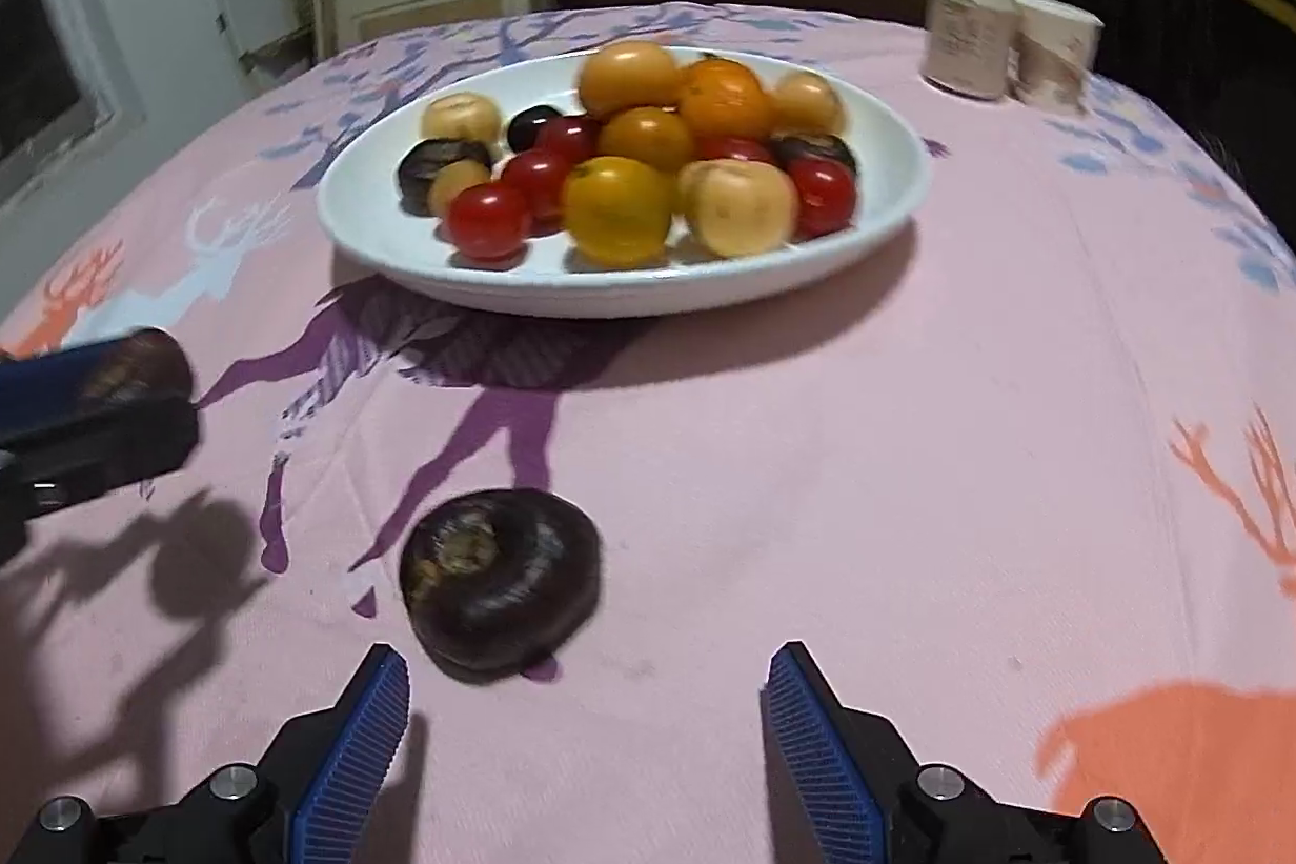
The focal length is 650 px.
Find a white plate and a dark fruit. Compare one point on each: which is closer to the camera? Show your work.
White plate: pixel (490, 290), depth: about 17.5 cm
Dark fruit: pixel (495, 570), depth: about 13.7 cm
Depths: 13.7 < 17.5
Closer to the camera: dark fruit
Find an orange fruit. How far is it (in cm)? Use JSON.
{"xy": [653, 138], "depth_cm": 22.2}
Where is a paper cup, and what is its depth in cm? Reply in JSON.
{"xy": [1057, 34], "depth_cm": 27.2}
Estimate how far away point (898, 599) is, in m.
0.140
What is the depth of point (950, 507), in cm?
15.2
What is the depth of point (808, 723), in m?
0.097
